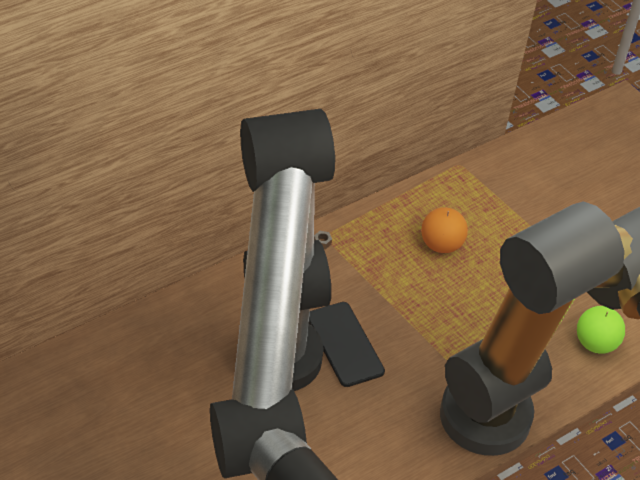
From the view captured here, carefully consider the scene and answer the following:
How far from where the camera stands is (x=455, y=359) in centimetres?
175.9

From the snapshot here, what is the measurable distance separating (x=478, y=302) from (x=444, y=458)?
0.294 meters

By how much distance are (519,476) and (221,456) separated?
4.227ft

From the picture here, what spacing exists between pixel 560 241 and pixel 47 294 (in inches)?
42.52

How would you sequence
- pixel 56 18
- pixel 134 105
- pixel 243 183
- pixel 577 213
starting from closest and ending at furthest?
pixel 577 213
pixel 56 18
pixel 134 105
pixel 243 183

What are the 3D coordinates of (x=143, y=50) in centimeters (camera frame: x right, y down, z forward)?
(-27.3, -29.3, 201.1)

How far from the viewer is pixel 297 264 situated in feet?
5.268

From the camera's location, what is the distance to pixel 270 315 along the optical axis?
158.2 centimetres

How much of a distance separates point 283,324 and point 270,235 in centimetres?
11.0

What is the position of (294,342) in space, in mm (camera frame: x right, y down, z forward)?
(-31, 126, 1603)

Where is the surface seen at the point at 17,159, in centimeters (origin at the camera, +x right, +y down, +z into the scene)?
(-46.8, -12.5, 201.1)

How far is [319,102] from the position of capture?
235.6 centimetres

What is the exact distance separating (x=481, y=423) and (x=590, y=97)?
789 mm

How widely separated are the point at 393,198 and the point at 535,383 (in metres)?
0.498

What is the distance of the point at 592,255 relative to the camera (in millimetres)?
1515

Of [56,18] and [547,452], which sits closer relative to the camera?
[56,18]

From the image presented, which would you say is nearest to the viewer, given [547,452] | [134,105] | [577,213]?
[577,213]

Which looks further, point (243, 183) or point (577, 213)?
point (243, 183)

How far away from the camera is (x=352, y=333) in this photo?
194.6 centimetres

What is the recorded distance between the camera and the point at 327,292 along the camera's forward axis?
68.85 inches

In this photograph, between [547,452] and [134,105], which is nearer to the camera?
[134,105]

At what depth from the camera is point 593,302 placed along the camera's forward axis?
2.030m

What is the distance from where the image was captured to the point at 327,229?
2.094 m
